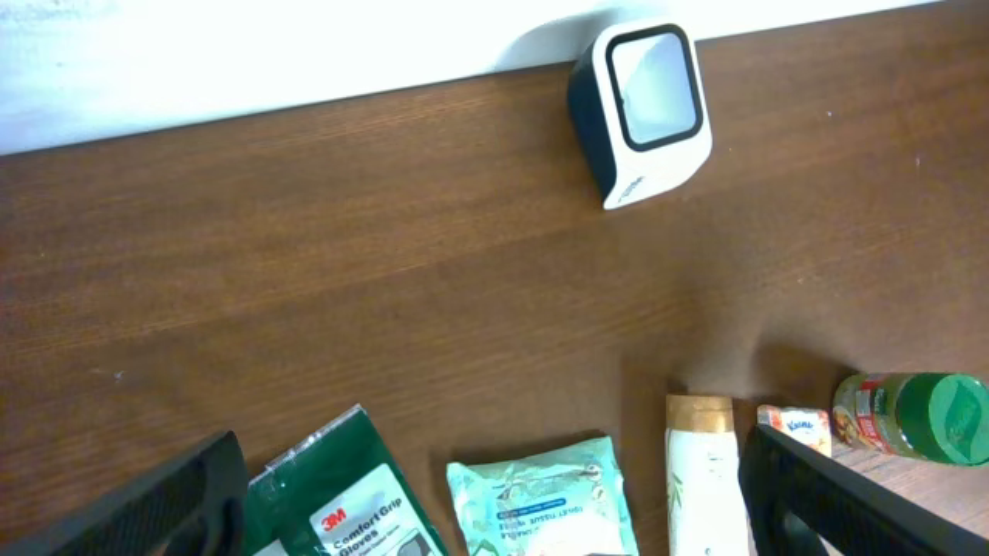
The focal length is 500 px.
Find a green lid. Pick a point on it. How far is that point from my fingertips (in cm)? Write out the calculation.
Where the fingertips would meet: pixel (491, 456), depth ≈ 9.5 cm
Green lid: pixel (943, 403), depth ≈ 35.8 cm
Ahead = object depth − fingertip depth = 35.8 − 9.5 = 26.3 cm
Right of the fingertips ≈ 32.4 cm
Down from the fingertips ≈ 5.6 cm
Total distance = √(ahead² + right² + down²) = √(26.3² + 32.4² + 5.6²) = 42.1 cm
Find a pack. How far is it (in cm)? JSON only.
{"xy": [331, 504], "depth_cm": 33.3}
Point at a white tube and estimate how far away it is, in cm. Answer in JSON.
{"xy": [708, 525], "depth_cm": 35.6}
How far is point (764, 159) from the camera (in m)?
0.477
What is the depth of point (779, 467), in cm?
8.3
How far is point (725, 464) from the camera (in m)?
0.358
